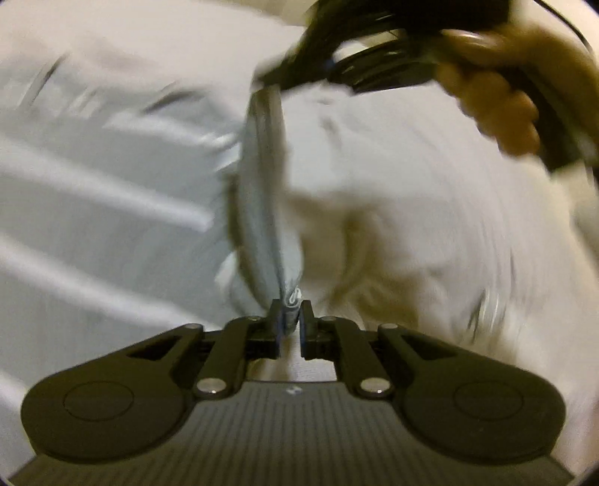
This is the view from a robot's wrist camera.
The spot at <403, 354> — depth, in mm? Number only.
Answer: 70
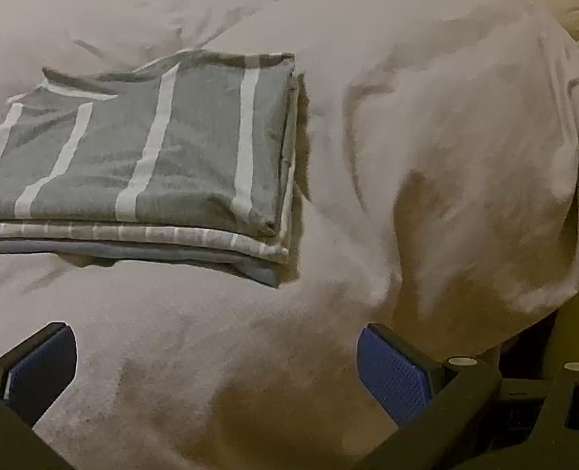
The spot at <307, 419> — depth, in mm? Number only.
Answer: 318
